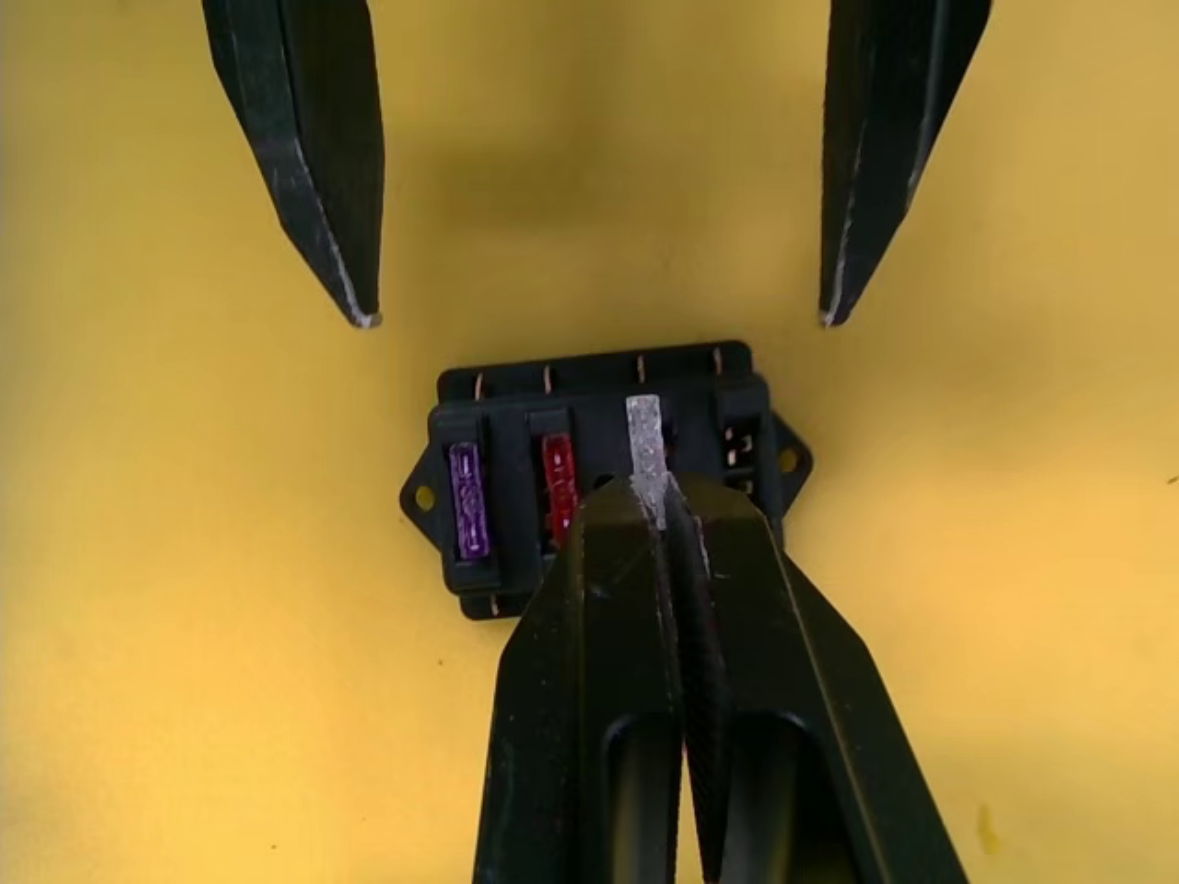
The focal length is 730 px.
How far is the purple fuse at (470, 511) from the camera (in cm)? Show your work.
Real size ≈ 2.2 cm
Opposite edges: (462, 442), (476, 559)
Size in pixels = √((476 - 462)² + (559 - 442)²) = 118 px
Depth = focal length · real size / size in pixels = 730 · 2.2 / 118 = 13.6 cm
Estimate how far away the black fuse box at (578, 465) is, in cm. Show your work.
Real size ≈ 7.6 cm
Opposite edges: (406, 514), (771, 411)
Size in pixels = √((771 - 406)² + (514 - 411)²) = 379 px
Depth = focal length · real size / size in pixels = 730 · 7.6 / 379 = 14.6 cm
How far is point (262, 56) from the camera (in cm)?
9.0
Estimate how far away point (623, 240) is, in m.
0.159
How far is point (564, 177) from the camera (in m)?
0.157
